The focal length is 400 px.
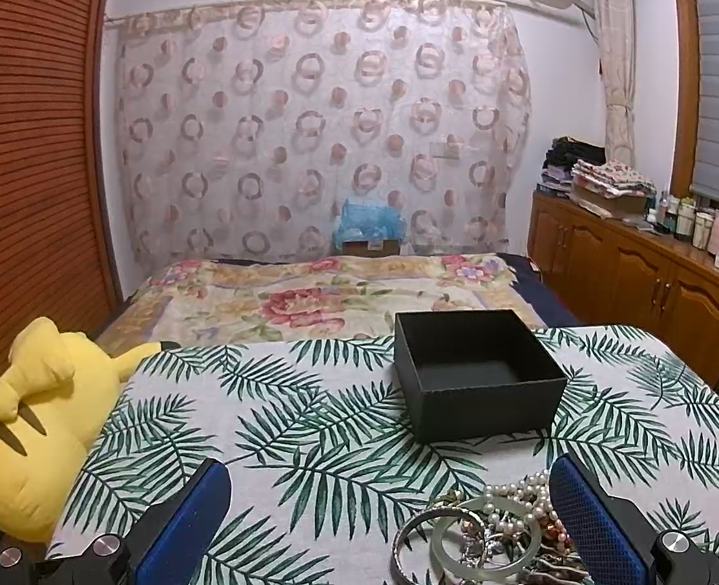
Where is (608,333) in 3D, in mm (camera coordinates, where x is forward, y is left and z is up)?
(472, -345, -47)

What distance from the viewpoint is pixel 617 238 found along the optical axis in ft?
4.854

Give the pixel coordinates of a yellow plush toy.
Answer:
(37, 426)

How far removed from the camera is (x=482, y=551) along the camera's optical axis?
7.96 inches

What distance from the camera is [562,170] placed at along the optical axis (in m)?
1.959

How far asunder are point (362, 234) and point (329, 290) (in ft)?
2.778

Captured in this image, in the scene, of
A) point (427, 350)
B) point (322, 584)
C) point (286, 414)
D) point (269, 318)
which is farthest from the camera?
point (269, 318)

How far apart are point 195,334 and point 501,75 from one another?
2.028m

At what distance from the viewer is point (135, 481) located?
260 millimetres

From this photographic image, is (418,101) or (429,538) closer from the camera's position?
(429,538)

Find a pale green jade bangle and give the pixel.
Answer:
(486, 539)

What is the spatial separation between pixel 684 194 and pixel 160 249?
2.854m

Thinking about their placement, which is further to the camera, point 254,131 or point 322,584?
point 254,131

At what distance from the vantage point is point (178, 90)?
181.2 cm

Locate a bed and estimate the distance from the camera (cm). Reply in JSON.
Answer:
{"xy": [327, 297], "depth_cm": 128.6}

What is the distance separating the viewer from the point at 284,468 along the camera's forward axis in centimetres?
28.4

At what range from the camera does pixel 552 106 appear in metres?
1.985

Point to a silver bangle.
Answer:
(431, 549)

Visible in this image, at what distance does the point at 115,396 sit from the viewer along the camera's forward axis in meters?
0.607

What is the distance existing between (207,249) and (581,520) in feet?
7.596

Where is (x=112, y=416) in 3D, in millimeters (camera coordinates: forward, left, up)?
(328, 251, -113)

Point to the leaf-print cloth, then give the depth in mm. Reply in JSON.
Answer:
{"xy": [295, 458], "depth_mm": 293}
